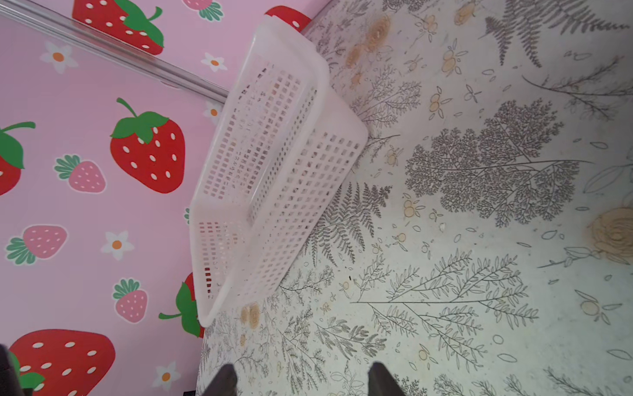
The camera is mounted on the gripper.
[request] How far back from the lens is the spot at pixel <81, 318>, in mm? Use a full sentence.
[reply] The estimated depth of the spot at pixel <81, 318> from the camera is 582 millimetres.
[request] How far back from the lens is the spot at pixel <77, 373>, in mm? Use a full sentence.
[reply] The estimated depth of the spot at pixel <77, 373> from the camera is 565 millimetres.
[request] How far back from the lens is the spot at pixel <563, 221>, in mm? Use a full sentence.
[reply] The estimated depth of the spot at pixel <563, 221> from the camera is 194 millimetres.
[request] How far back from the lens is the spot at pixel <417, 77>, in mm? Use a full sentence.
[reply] The estimated depth of the spot at pixel <417, 77> from the camera is 315 millimetres.
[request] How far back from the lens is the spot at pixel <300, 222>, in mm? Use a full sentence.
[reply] The estimated depth of the spot at pixel <300, 222> from the camera is 360 millimetres.
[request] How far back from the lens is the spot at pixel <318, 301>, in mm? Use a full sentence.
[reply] The estimated depth of the spot at pixel <318, 301> from the camera is 365 millimetres.
